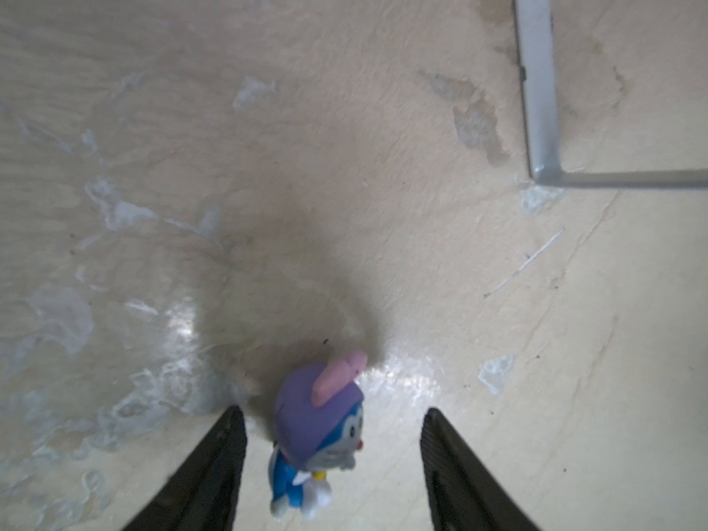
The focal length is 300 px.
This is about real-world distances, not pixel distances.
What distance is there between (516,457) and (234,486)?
0.416 ft

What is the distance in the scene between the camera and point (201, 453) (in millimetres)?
73

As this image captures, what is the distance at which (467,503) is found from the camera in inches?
2.67

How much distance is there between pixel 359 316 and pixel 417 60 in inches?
3.18

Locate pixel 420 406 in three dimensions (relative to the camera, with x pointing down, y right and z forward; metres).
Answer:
(0.053, 0.026, 0.124)

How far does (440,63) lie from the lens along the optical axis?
0.095m

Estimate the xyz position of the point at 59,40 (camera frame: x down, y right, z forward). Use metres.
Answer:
(-0.053, -0.074, 0.069)

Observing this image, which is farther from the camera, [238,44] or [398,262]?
[398,262]

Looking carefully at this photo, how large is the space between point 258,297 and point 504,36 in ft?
0.374

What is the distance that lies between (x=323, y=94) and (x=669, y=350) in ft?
0.641

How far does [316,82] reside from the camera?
87mm

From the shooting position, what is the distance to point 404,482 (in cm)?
13.0

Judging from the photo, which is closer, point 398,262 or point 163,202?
point 163,202

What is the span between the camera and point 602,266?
132mm

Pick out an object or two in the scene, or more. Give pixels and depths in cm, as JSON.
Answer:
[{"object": "purple-hooded figurine", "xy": [320, 431], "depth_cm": 8.0}]

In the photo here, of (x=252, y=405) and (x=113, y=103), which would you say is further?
(x=252, y=405)

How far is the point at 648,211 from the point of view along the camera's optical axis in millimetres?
132

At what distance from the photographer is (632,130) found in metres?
0.120
